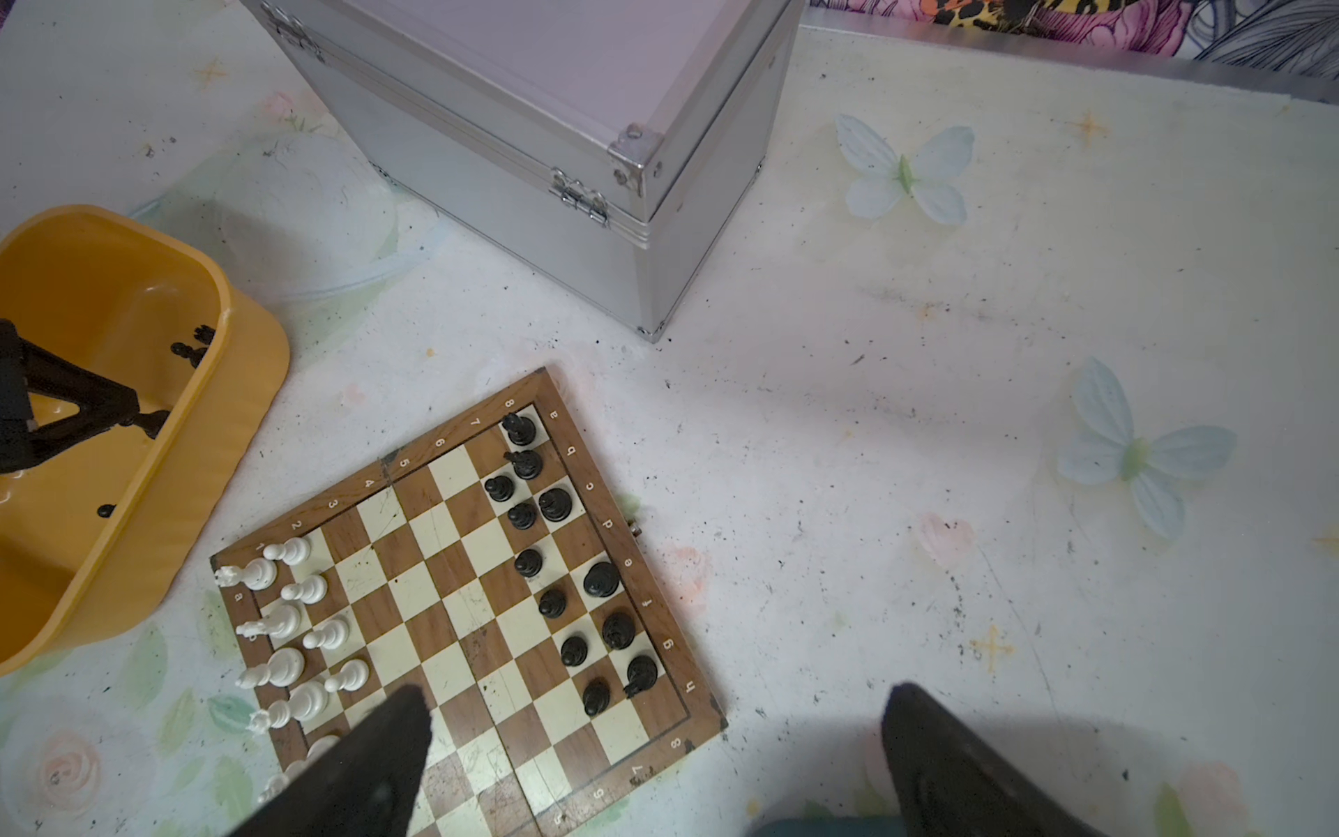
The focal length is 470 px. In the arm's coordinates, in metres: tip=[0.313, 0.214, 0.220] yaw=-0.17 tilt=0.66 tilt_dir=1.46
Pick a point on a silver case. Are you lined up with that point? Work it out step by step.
Silver case: pixel (621, 259)
Where the gripper would land if it went straight down: (666, 596)
Gap right in the image ≈ -0.022 m
Gap up in the image ≈ 0.168 m
Image right, in the arm's axes = (cos(yaw), sin(yaw)) = (cos(-0.17), sin(-0.17)) = (0.986, -0.169)
Image up, in the arm's axes = (-sin(yaw), cos(yaw)) = (0.169, 0.986)
Move = gap right * image right + gap up * image up = -0.022 * (0.986, -0.169) + 0.168 * (0.169, 0.986) = (0.007, 0.169) m
Goal = tip + move = (0.313, 0.214) + (0.007, 0.169) = (0.320, 0.383) m
Length of the move = sqrt(0.007^2 + 0.169^2) = 0.169 m
Lined up (within 0.02 m)? 0.169 >= 0.02, so no
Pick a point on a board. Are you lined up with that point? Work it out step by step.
Board: pixel (415, 545)
Where the gripper would land if it went straight down: (666, 596)
Gap right in the image ≈ -0.157 m
Gap up in the image ≈ 0.031 m
Image right, in the arm's axes = (cos(yaw), sin(yaw)) = (cos(-0.17), sin(-0.17)) = (0.986, -0.169)
Image up, in the arm's axes = (-sin(yaw), cos(yaw)) = (0.169, 0.986)
Move = gap right * image right + gap up * image up = -0.157 * (0.986, -0.169) + 0.031 * (0.169, 0.986) = (-0.150, 0.057) m
Goal = tip + move = (0.313, 0.214) + (-0.150, 0.057) = (0.163, 0.271) m
Length of the move = sqrt((-0.150)^2 + 0.057^2) = 0.160 m
Lined up (within 0.02 m)? 0.160 >= 0.02, so no
